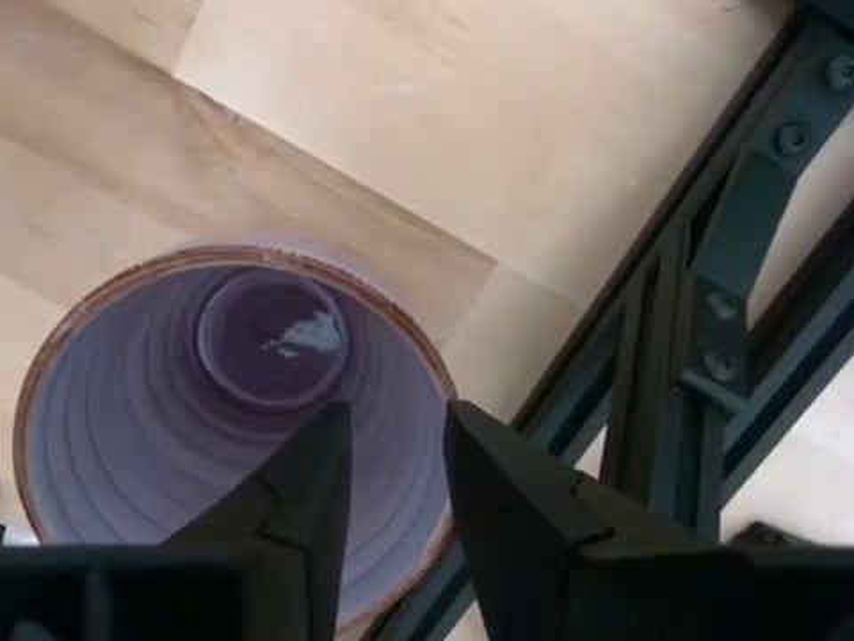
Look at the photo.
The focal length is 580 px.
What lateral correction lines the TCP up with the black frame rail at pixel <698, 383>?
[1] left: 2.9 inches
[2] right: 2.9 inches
[2]
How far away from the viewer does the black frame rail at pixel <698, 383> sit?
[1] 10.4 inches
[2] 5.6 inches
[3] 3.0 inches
[2]
